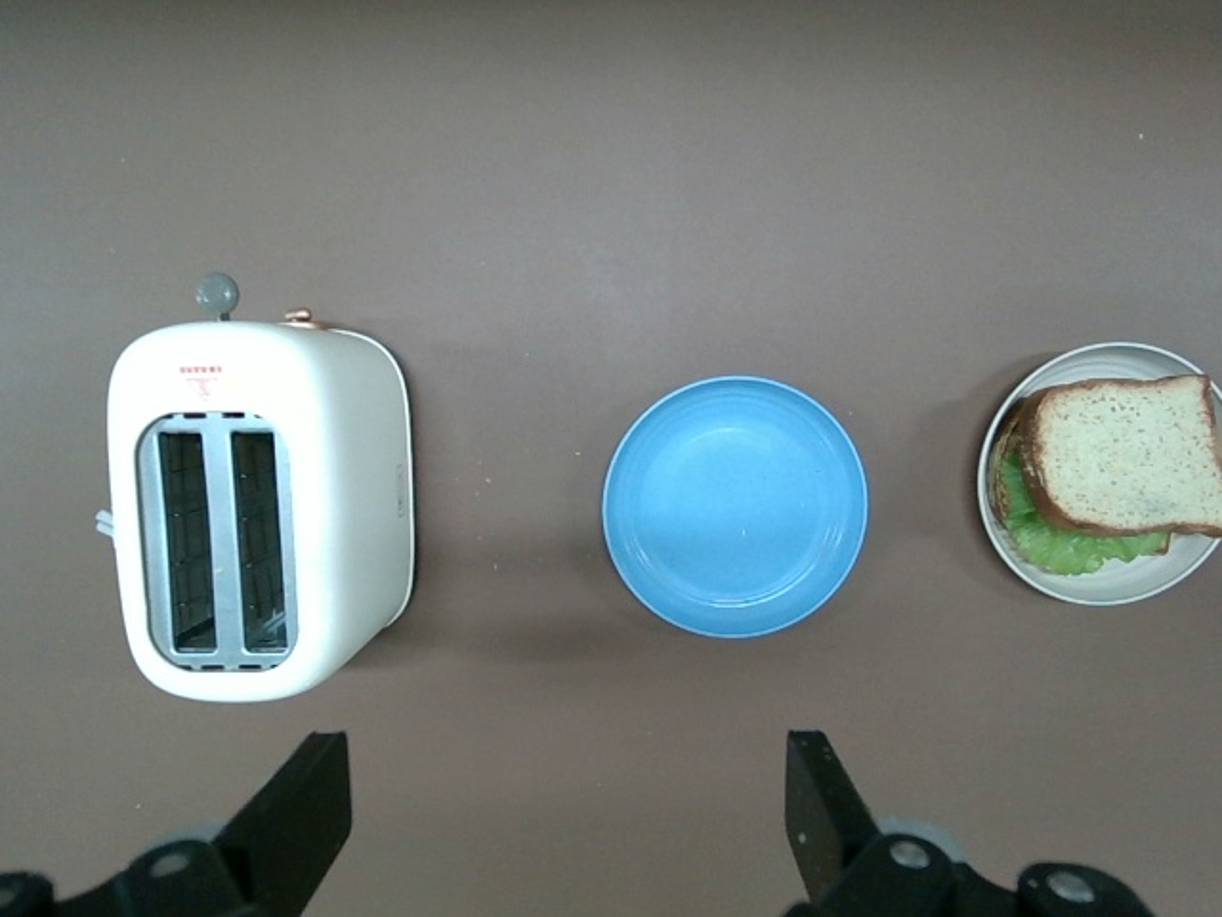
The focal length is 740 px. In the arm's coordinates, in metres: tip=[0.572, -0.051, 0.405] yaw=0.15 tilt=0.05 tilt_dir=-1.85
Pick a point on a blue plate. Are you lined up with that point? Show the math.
Blue plate: pixel (736, 505)
Going straight down, the gripper lands at: (615, 477)
Error right in the image ≈ 0.092 m
Error up in the image ≈ -0.026 m
Image right, in the arm's axes = (cos(yaw), sin(yaw)) = (cos(0.15), sin(0.15)) = (0.989, 0.149)
Image up, in the arm's axes = (-sin(yaw), cos(yaw)) = (-0.149, 0.989)
Move = error right × image right + error up × image up = 0.092 × (0.989, 0.149) + (-0.026) × (-0.149, 0.989) = (0.095, -0.012) m
New position = tip + move = (0.572, -0.051) + (0.095, -0.012) = (0.667, -0.063) m
Length of the move = √(0.095² + (-0.012)²) = 0.096 m
Lined up (within 0.02 m)? 0.096 ≥ 0.02, so no
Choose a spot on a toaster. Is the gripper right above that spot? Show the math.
Toaster: pixel (260, 526)
Going straight down, the gripper lands at: (615, 477)
Error right in the image ≈ -0.211 m
Error up in the image ≈ -0.007 m
Image right, in the arm's axes = (cos(yaw), sin(yaw)) = (cos(0.15), sin(0.15)) = (0.989, 0.149)
Image up, in the arm's axes = (-sin(yaw), cos(yaw)) = (-0.149, 0.989)
Move = error right × image right + error up × image up = -0.211 × (0.989, 0.149) + (-0.007) × (-0.149, 0.989) = (-0.208, -0.038) m
New position = tip + move = (0.572, -0.051) + (-0.208, -0.038) = (0.364, -0.089) m
Length of the move = √((-0.208)² + (-0.038)²) = 0.211 m
Lined up (within 0.02 m)? 0.211 ≥ 0.02, so no
